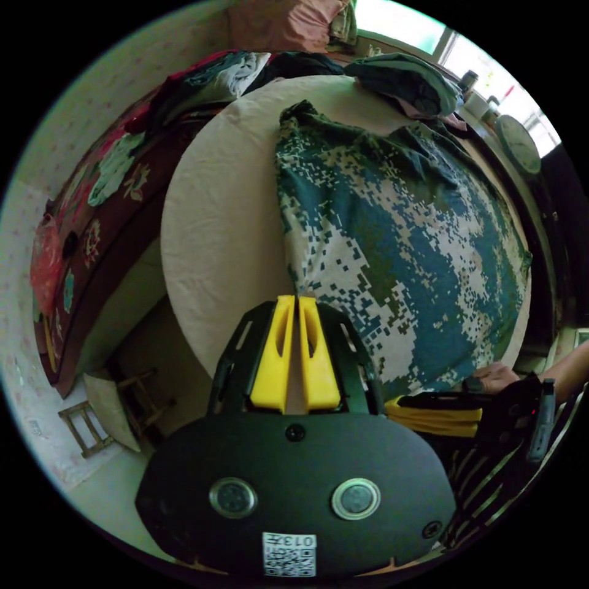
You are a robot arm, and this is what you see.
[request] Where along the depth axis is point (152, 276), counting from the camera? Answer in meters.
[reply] 0.671 meters.
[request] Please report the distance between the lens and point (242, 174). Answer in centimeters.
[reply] 23.9 centimeters.
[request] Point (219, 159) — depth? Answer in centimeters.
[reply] 24.3 centimeters.
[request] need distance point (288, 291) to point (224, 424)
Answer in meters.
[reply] 0.186 meters.
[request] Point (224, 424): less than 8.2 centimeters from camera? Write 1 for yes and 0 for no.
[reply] 1
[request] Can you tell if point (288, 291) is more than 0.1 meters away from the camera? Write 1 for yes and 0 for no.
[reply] 1
